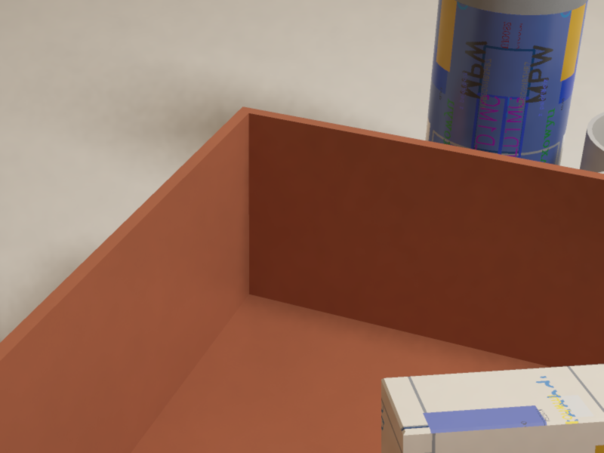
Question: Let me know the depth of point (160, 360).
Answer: 52.5 cm

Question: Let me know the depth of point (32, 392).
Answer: 41.3 cm

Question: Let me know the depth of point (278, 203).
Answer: 59.0 cm

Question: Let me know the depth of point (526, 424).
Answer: 33.0 cm

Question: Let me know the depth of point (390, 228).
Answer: 57.2 cm

